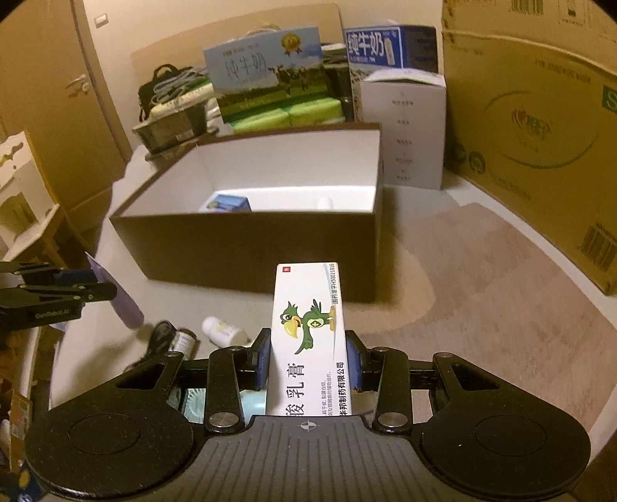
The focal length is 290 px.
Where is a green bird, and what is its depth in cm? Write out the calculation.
Pixel: (313, 317)
Opposite edges: (286, 331), (334, 309)
Apparent span = √((334 - 286)² + (331 - 309)²) = 53 px
Actual span ≈ 2.6 cm
Distance from the camera = focal length · actual span / apparent span = 290 · 2.6 / 53 = 14.2 cm
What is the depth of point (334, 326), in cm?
13.4
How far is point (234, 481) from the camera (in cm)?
4.0
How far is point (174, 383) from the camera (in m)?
0.072
